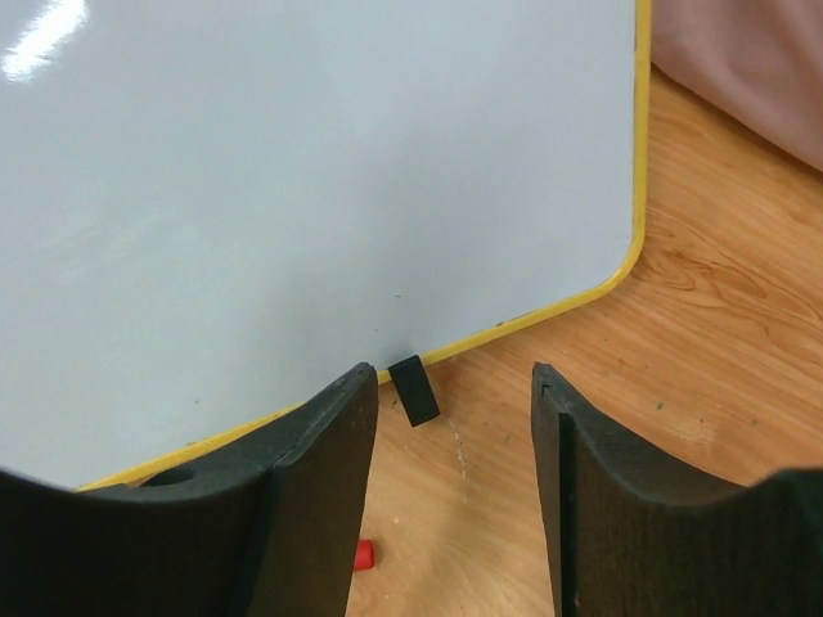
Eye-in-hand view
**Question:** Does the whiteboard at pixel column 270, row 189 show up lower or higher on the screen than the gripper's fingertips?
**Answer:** The whiteboard at pixel column 270, row 189 is higher in the shot.

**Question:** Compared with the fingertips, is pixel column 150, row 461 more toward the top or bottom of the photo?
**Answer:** Pixel column 150, row 461 is closer to the bottom edge than the fingertips.

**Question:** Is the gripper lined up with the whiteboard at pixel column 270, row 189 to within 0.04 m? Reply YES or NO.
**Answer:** NO

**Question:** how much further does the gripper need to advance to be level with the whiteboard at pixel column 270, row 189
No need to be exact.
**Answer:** Something like 0.06 m.

